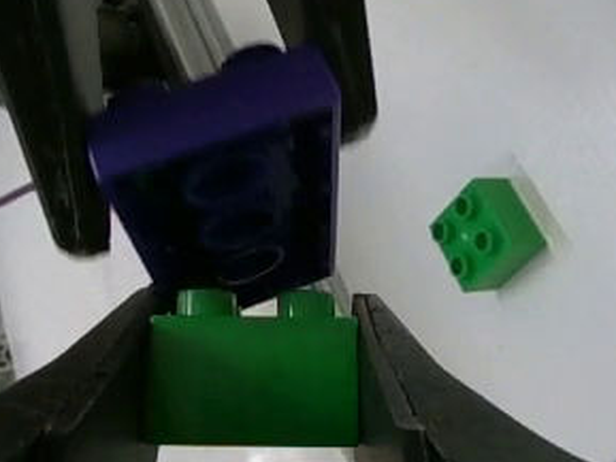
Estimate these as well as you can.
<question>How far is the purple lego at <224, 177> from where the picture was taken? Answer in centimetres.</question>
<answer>Roughly 11 centimetres.</answer>
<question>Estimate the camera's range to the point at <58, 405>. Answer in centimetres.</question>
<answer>It's roughly 9 centimetres from the lens.</answer>
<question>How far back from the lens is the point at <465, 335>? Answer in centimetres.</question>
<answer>Its depth is about 34 centimetres.</answer>
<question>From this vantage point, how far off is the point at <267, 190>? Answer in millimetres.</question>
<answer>I'd say 114 millimetres.</answer>
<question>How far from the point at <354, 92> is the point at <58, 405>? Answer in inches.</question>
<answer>~2 inches</answer>
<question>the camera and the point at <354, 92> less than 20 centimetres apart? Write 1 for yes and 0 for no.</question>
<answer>1</answer>
